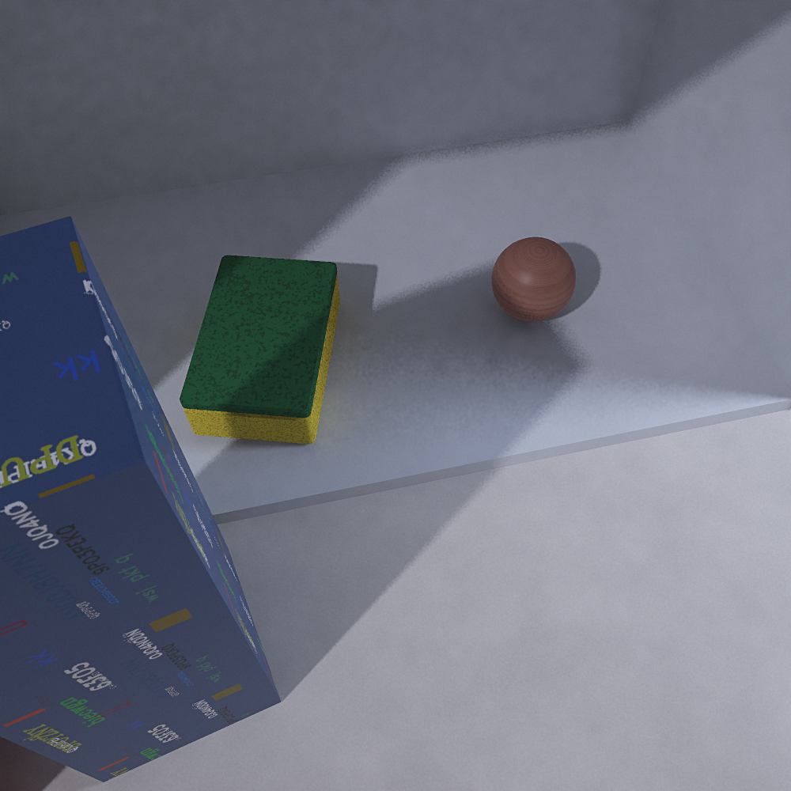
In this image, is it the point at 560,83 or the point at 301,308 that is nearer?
the point at 301,308

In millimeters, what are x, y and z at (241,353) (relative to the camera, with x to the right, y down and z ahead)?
(-72, -19, 363)

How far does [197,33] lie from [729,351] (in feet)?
1.036

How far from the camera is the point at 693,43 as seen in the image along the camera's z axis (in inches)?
16.35

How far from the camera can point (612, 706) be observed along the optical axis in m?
0.314

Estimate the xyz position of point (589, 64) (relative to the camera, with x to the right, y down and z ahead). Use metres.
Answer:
(0.115, -0.196, 0.461)

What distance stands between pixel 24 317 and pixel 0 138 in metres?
0.309

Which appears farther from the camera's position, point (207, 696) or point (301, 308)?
point (301, 308)

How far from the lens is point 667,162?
1.525 feet

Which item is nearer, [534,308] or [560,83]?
[534,308]

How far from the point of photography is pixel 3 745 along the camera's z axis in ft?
1.010

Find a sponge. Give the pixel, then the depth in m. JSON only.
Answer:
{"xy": [263, 350], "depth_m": 0.364}

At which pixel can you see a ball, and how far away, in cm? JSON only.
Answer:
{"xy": [533, 279], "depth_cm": 37.8}

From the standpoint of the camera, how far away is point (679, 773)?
0.301m

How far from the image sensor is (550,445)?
37.0cm

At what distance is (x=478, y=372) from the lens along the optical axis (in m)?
0.394

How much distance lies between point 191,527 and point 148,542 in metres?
0.023

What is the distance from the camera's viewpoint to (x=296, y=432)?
361 millimetres

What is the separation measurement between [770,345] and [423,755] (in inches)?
10.32
